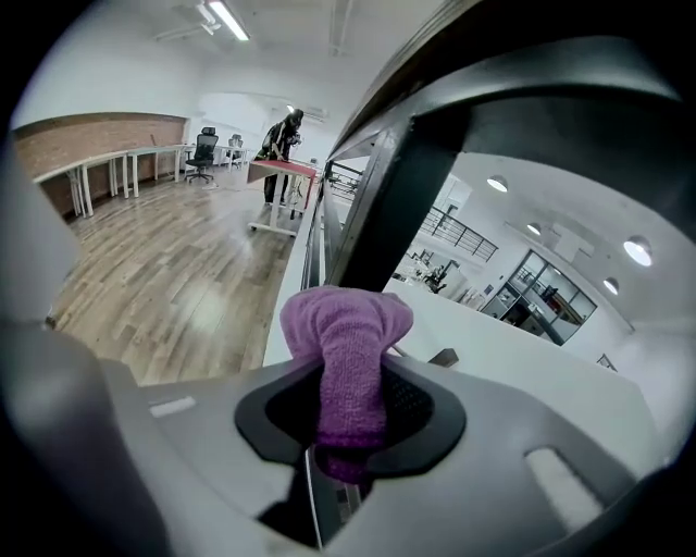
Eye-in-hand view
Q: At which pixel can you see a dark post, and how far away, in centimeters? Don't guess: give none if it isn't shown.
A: <374, 212>, 10 cm
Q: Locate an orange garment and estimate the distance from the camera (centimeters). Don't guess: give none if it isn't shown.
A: none
